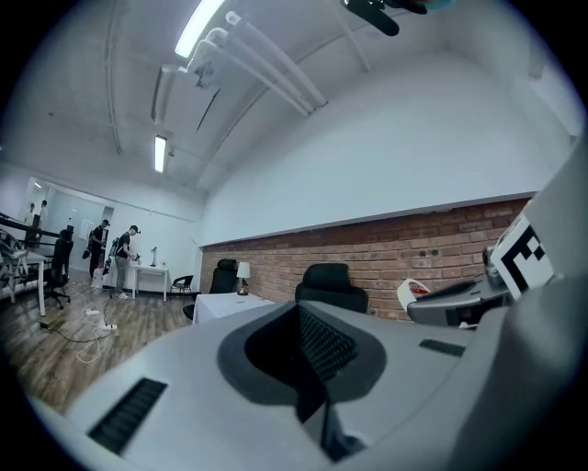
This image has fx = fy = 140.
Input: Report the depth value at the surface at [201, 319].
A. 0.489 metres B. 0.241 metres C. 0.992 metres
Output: C.
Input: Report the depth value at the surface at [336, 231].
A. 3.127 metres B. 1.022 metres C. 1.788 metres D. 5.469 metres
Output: B.
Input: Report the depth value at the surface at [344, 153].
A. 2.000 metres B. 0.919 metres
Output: B.
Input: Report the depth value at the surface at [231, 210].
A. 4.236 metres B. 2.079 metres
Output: B.
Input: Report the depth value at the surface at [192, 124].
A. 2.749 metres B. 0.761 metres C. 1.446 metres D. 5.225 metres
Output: C.
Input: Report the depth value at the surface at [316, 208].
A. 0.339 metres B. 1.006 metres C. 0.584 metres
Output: B.
